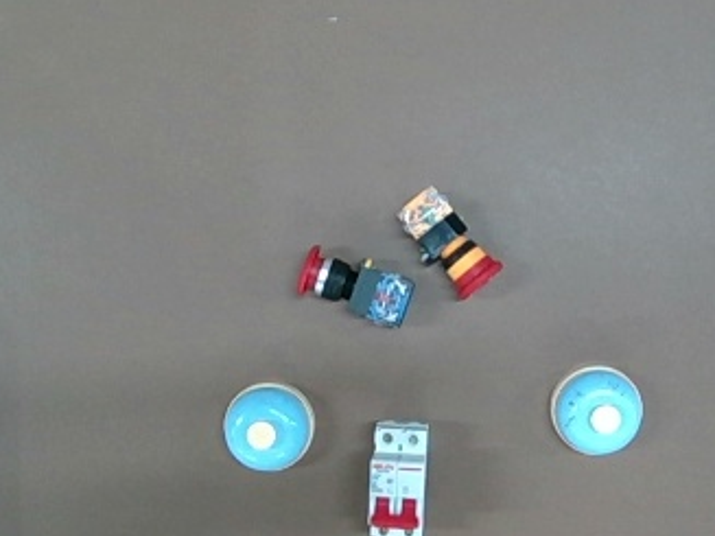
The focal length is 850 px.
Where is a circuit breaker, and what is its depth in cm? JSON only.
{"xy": [396, 482], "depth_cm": 55.3}
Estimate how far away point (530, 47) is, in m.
0.601
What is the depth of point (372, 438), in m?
0.617
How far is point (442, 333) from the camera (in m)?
0.612
